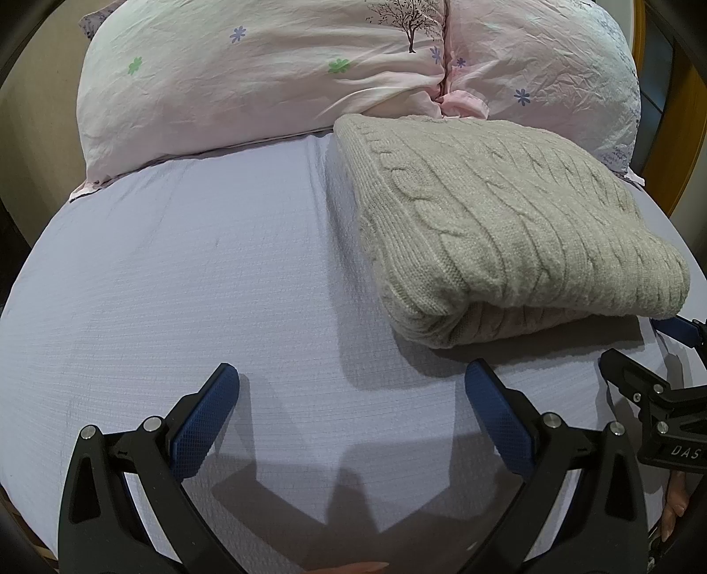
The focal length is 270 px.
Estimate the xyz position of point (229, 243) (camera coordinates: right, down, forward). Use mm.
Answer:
(-74, -28, 153)

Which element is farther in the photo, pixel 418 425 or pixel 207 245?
pixel 207 245

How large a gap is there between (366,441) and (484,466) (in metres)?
0.049

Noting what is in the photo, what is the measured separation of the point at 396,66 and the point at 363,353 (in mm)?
297

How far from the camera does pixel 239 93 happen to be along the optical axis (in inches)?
8.09

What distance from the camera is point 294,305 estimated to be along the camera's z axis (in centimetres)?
12.6

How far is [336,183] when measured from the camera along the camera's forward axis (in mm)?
192

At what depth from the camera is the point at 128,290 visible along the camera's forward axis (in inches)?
5.06

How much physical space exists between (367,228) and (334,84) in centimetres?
22.6

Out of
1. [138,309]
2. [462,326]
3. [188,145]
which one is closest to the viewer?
[462,326]

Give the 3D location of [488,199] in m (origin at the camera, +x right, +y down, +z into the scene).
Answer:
(0.047, -0.031, 0.082)

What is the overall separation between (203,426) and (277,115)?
281mm

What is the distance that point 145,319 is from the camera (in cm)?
11.8

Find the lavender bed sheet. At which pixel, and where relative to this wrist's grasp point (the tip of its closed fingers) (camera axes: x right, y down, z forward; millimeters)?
[199, 274], offset (-86, -43, 7)

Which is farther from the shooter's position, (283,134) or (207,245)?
(283,134)

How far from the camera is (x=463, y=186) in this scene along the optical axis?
0.289 ft

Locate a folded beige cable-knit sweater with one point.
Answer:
(495, 221)

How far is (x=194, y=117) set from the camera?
211 mm

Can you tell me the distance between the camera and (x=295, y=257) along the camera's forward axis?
0.145 m
